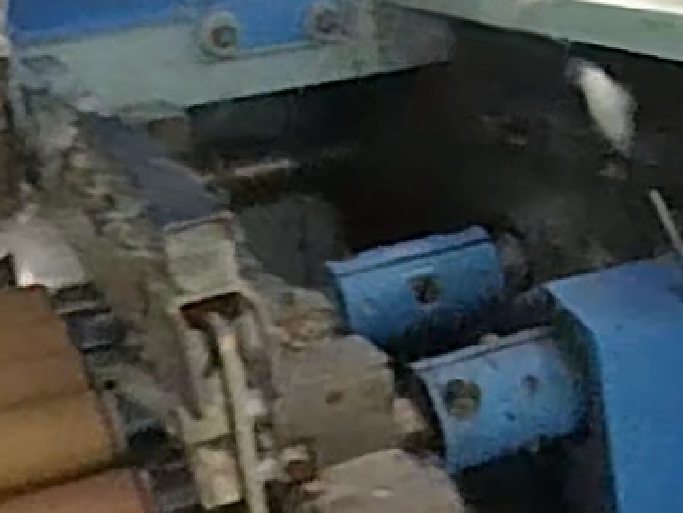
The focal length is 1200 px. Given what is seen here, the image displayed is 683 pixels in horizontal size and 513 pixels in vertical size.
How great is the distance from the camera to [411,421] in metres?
0.52

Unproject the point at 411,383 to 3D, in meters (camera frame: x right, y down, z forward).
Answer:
(0.031, 0.056, 0.525)

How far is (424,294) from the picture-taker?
2.190ft

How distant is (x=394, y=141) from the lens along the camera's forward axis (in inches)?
41.91

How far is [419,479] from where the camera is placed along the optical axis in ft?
1.50

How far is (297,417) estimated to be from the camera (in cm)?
47.9

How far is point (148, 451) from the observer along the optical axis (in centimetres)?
47.8

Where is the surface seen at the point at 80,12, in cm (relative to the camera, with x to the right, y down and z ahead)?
(-15.4, -14.4, 73.1)

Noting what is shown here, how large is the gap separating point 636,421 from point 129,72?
398 mm

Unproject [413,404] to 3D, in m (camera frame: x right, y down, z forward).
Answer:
(0.032, 0.065, 0.521)

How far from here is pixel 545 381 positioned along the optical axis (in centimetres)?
54.1

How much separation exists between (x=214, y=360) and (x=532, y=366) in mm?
191

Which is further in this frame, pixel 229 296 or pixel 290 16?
pixel 290 16

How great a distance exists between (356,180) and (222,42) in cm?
30.9

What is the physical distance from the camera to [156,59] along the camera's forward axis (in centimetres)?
77.9

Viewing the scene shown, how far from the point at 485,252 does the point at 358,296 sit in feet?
0.28

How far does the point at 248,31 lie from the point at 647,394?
1.274 ft

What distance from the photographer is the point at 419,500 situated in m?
0.45

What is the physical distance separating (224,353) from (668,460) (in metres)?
0.25
